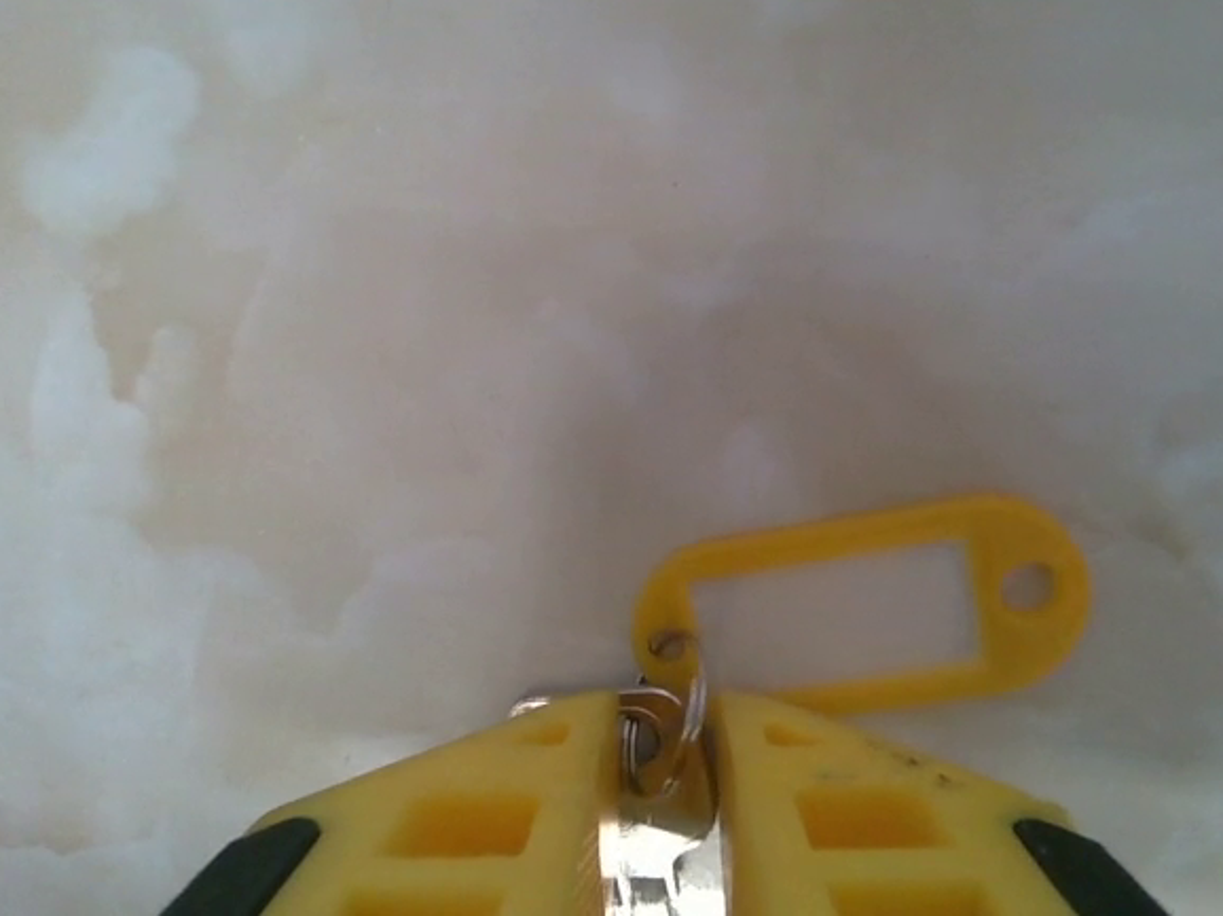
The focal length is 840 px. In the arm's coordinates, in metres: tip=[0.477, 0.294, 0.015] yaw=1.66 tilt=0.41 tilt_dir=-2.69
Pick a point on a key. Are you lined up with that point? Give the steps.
Key: at (661, 866)
Spot straight below the gripper: (670, 730)
Error right in the image ≈ -0.001 m
Error up in the image ≈ -0.018 m
Image right, in the arm's axes = (cos(yaw), sin(yaw)) = (cos(1.66), sin(1.66)) = (-0.089, 0.996)
Image up, in the arm's axes = (-sin(yaw), cos(yaw)) = (-0.996, -0.089)
Move = error right × image right + error up × image up = -0.001 × (-0.089, 0.996) + (-0.018) × (-0.996, -0.089) = (0.018, 0.001) m
Target = tip + move = (0.477, 0.294) + (0.018, 0.001) = (0.495, 0.295) m
Distance to move = √(0.018² + 0.001²) = 0.018 m
Lined up (within 0.02 m)? 0.018 < 0.02, so yes
